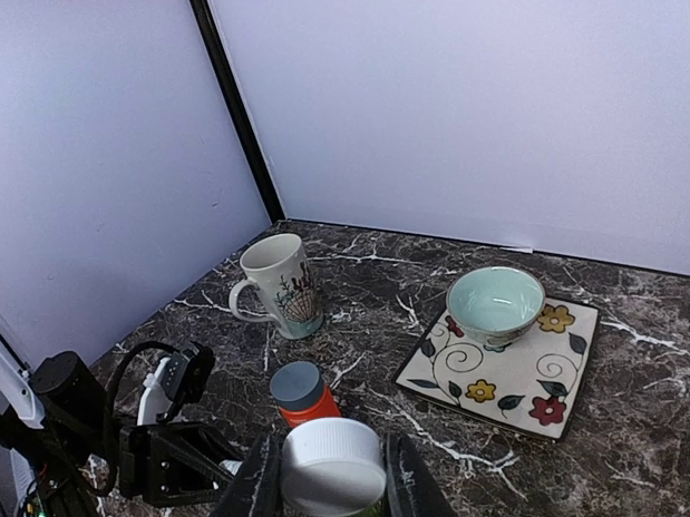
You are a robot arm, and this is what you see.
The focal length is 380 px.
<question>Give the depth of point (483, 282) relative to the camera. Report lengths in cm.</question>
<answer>46.7cm or so.</answer>
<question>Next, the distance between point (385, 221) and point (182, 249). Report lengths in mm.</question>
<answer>That's roughly 467mm.</answer>
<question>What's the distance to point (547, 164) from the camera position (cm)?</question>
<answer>It's about 52.3cm away.</answer>
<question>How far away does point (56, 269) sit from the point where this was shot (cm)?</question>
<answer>It's 60.6cm away.</answer>
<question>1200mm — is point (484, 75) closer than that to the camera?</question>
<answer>Yes</answer>
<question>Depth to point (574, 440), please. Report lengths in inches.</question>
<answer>12.2in.</answer>
